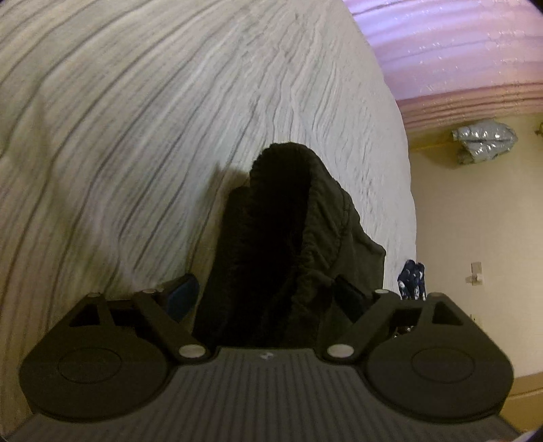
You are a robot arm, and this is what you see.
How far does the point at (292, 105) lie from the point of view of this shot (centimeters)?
26 cm from the camera.
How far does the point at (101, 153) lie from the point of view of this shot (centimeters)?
10 cm from the camera.
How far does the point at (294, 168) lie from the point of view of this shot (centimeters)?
15 cm from the camera.
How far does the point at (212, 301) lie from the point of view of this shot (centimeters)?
14 cm from the camera.
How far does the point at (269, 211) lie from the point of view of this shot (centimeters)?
15 cm from the camera.
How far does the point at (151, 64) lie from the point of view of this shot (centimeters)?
12 cm from the camera.
